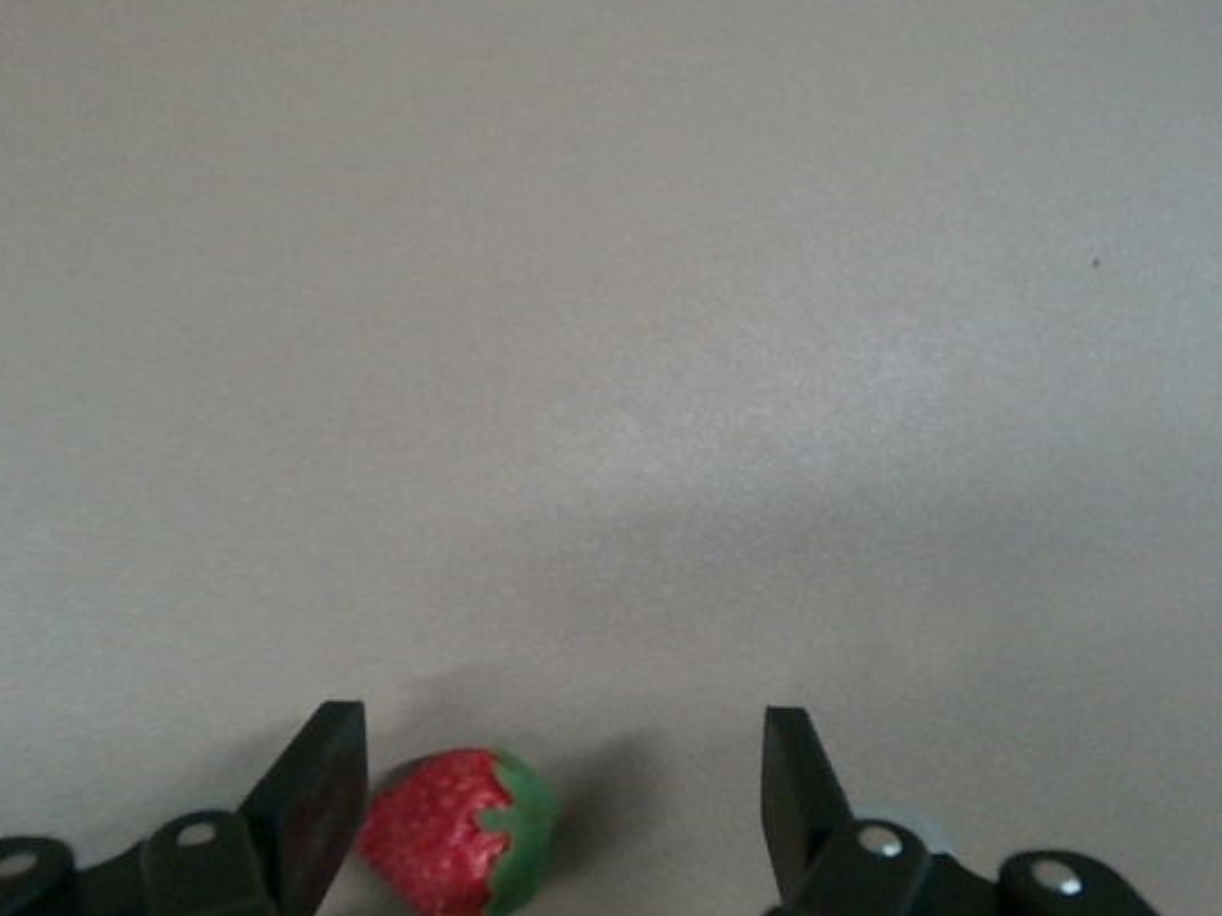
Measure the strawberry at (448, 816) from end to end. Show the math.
True span: about 3.3 cm
Endpoints: (402, 770), (532, 899)
Span in the image = sqrt((532 - 402)^2 + (899 - 770)^2) = 183 px
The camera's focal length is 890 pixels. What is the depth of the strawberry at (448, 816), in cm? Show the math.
Distance from the camera = focal length * true span / span in the image = 890 * 3.3 / 183 = 16.0 cm
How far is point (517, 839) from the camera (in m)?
0.16
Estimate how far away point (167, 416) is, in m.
0.18
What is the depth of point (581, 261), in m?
0.20
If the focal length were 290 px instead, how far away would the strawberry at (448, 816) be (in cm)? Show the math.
Distance from the camera = focal length * true span / span in the image = 290 * 3.3 / 183 = 5.2 cm
